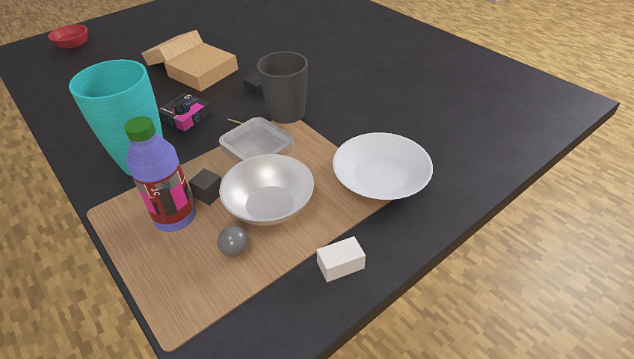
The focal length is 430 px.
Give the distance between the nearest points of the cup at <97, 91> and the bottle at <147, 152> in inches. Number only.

2

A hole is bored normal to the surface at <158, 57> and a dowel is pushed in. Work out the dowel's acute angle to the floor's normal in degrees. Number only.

89

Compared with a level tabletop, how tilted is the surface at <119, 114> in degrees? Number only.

88

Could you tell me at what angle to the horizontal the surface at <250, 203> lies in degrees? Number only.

2

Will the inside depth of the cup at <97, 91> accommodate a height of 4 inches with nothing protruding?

yes

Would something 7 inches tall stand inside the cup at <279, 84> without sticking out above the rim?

no

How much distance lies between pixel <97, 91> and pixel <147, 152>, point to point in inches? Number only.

7

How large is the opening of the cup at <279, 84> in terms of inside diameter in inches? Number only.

3

